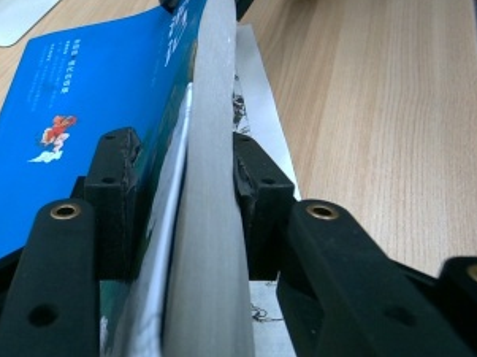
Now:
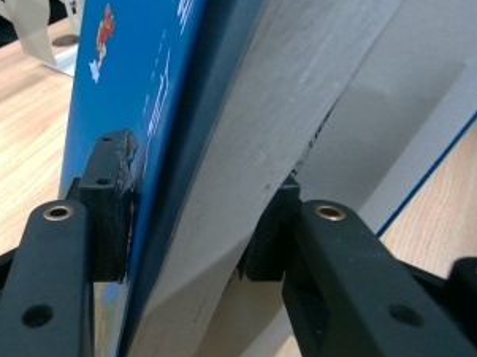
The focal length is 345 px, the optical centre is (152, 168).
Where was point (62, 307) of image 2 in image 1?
on the gripper
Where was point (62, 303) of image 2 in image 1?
on the gripper
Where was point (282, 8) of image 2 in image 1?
out of view
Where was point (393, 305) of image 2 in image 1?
on the gripper
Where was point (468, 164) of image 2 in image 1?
[429, 50]
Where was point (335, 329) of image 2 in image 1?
on the gripper
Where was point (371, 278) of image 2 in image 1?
on the gripper
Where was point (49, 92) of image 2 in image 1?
out of view
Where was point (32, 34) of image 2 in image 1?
out of view
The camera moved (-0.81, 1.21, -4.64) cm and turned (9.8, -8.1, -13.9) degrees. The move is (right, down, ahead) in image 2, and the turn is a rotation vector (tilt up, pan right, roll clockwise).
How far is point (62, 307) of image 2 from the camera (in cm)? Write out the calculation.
Match in image 1: it moves with the camera, so can't triangulate
Depth ≈ 5.2 cm
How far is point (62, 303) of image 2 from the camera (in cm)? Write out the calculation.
Match in image 1: it moves with the camera, so can't triangulate
Depth ≈ 5.3 cm
